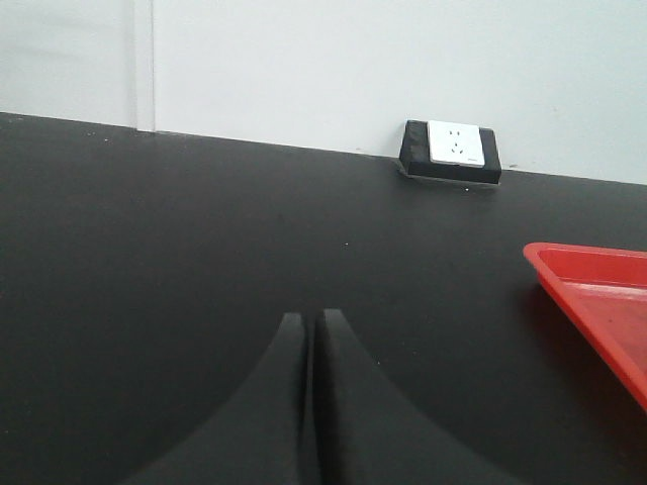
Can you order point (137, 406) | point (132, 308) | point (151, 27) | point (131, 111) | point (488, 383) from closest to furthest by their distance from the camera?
point (137, 406) < point (488, 383) < point (132, 308) < point (151, 27) < point (131, 111)

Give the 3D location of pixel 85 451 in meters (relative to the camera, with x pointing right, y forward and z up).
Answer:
(-0.127, 0.281, -0.129)

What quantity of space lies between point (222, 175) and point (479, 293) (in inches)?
15.15

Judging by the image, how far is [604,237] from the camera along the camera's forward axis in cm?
65.6

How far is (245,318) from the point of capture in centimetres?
40.8

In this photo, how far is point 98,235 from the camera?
0.51 metres

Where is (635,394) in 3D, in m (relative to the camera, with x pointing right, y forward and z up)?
(0.217, 0.338, -0.117)

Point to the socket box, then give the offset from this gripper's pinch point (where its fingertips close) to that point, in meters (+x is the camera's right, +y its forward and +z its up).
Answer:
(452, 151), offset (0.225, 0.684, 0.142)

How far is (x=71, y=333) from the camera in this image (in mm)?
368

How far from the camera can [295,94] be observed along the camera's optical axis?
83.8 cm

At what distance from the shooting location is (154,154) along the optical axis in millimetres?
750

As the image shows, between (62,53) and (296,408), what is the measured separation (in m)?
0.88

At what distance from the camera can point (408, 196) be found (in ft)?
2.34

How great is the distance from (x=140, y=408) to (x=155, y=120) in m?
0.63

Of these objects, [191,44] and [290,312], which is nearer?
[290,312]

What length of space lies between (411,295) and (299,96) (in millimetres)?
479

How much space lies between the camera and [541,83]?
0.83 meters

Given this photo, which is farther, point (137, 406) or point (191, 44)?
point (191, 44)
